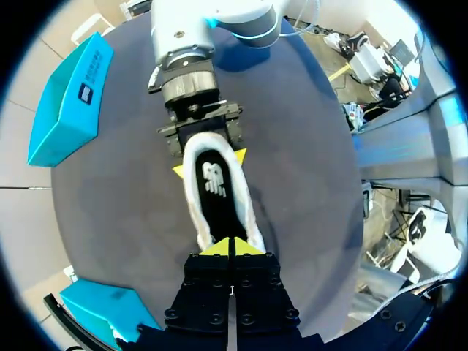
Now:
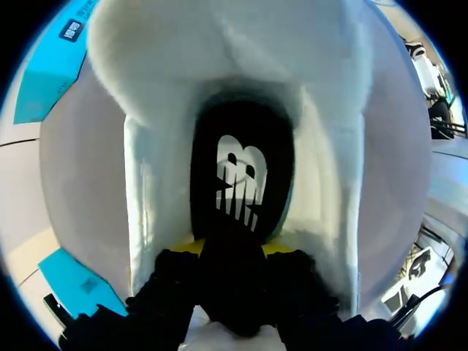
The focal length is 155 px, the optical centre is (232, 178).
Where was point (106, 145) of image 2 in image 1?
[139, 178]
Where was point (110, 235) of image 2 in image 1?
[143, 236]
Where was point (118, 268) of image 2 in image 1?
[147, 264]
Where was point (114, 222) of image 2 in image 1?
[147, 225]
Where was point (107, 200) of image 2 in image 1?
[142, 211]
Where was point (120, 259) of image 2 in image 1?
[149, 254]
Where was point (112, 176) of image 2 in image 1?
[146, 195]
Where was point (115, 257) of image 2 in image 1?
[145, 255]
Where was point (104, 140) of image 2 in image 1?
[137, 176]
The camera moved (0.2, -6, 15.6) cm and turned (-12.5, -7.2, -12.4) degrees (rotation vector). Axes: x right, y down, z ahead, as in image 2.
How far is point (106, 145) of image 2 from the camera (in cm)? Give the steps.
In image 1: (139, 178)
Lens distortion: too large to triangulate
Depth ~ 13.2 cm
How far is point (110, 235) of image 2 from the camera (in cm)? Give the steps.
In image 1: (143, 236)
Lens distortion: too large to triangulate
Depth ~ 15.6 cm
